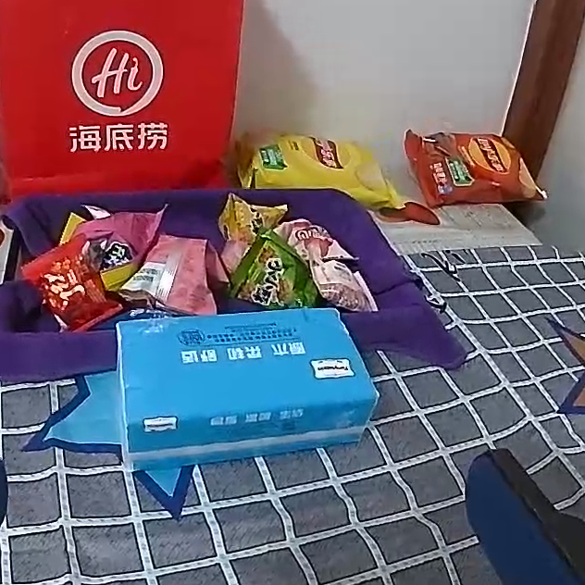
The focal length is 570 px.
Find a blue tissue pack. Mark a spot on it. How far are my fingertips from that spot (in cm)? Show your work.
Where the fingertips would meet: at (235, 441), depth ≈ 13.1 cm
Blue tissue pack: at (223, 386), depth ≈ 33.1 cm
Forward = object depth − fingertip depth = 33.1 − 13.1 = 20.0 cm
Right of the fingertips ≈ -0.7 cm
Down from the fingertips ≈ 2.0 cm
Total distance = √(forward² + right² + down²) = √(20.0² + (-0.7)² + 2.0²) = 20.1 cm
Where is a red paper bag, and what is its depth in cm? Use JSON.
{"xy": [115, 40], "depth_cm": 46.7}
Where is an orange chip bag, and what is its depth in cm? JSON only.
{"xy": [459, 168], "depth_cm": 67.6}
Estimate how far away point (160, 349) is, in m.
0.348
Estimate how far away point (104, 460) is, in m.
0.346
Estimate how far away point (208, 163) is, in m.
0.560
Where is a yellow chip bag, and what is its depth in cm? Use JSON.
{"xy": [290, 160], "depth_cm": 61.5}
